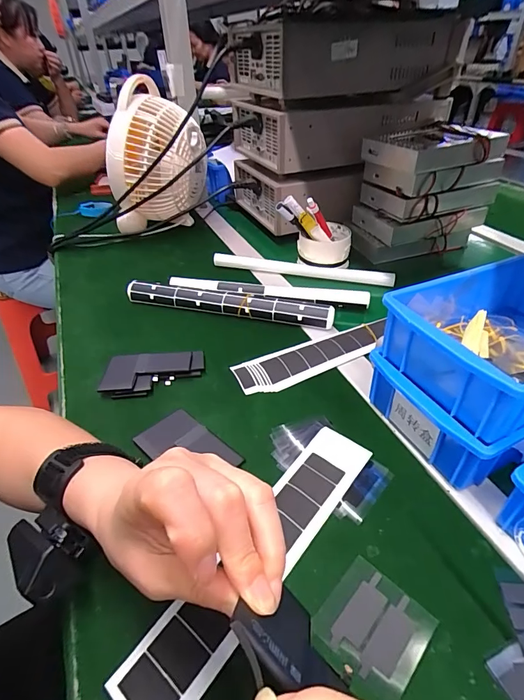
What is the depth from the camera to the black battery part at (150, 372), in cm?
43.6
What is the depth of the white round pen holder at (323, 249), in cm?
63.7
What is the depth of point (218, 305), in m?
0.52
